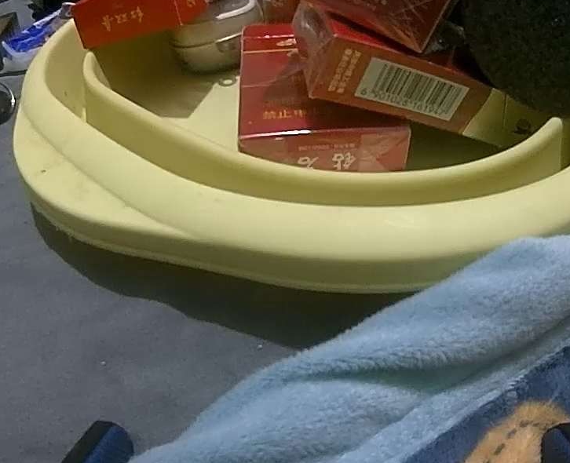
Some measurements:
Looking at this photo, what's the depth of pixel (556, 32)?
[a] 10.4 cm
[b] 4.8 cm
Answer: [a] 10.4 cm
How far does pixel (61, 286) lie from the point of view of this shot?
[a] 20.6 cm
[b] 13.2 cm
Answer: [b] 13.2 cm
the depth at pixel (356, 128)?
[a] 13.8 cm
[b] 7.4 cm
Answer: [a] 13.8 cm
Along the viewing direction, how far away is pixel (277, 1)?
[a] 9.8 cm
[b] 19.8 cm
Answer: [b] 19.8 cm
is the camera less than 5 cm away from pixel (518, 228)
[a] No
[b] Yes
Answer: [a] No
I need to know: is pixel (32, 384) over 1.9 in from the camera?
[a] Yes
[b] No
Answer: [a] Yes
